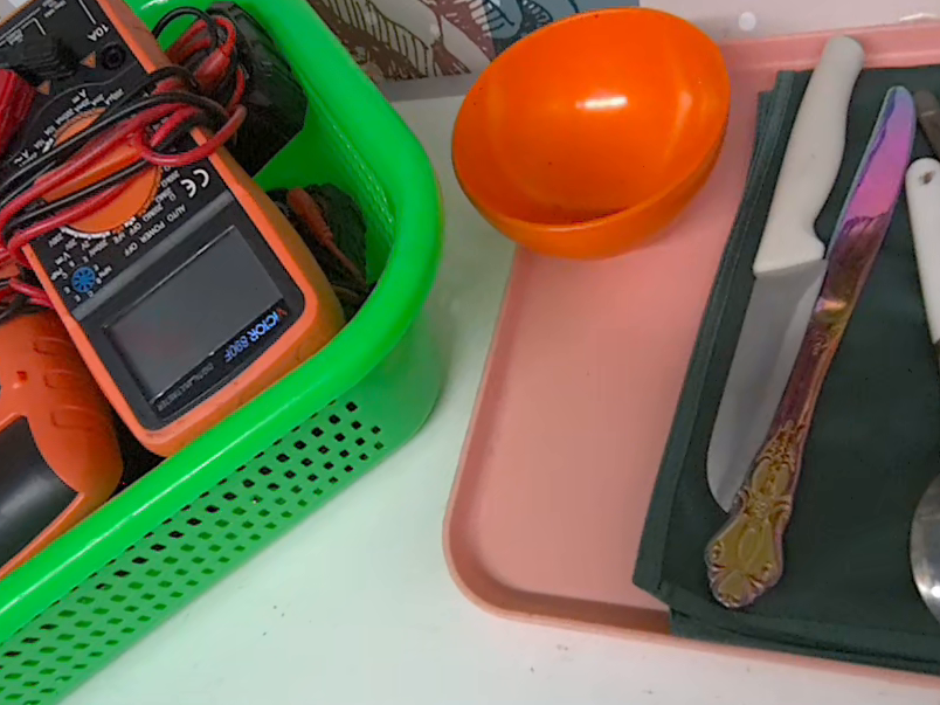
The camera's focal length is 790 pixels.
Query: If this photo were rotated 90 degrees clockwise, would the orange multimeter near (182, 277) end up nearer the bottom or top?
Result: Top
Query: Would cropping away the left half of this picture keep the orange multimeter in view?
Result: No
